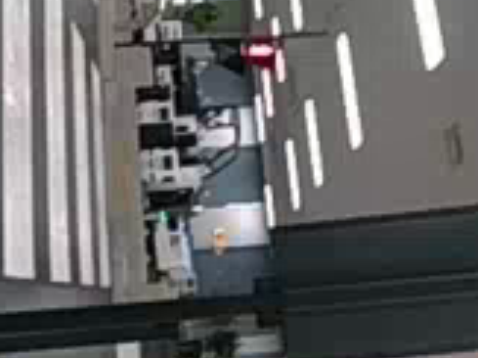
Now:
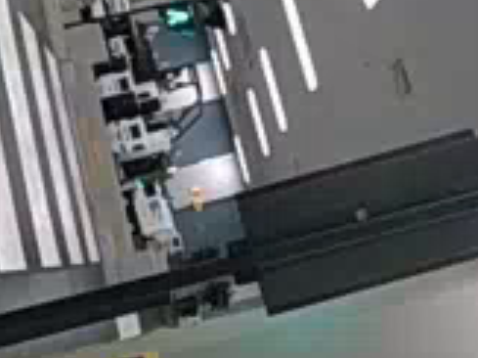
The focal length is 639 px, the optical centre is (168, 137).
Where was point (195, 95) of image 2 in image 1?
[232, 137]
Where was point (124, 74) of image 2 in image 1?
[166, 104]
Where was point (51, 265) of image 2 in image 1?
[60, 281]
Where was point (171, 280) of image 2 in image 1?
[183, 309]
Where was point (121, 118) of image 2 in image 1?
[155, 147]
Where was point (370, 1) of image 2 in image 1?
[432, 62]
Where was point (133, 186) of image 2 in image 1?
[156, 217]
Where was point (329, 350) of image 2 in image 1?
out of view
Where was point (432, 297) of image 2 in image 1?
out of view
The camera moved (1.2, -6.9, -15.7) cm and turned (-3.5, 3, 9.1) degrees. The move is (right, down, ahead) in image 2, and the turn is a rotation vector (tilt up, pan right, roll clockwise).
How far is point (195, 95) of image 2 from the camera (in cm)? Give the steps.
In image 1: (232, 137)
Lens distortion: small
Corrected for the turn = (232, 137) rotated by (3.5, -3, -9.1) degrees = (195, 91)
Parallax in y = 91 - 95 = -4 px, too small to triangulate
Estimated depth ≈ 974.2 cm
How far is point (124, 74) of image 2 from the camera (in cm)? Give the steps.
In image 1: (166, 104)
Lens distortion: small
Corrected for the turn = (166, 104) rotated by (3.5, -3, -9.1) degrees = (124, 68)
Parallax in y = 68 - 74 = -6 px, too small to triangulate
Estimated depth ≈ 940.5 cm
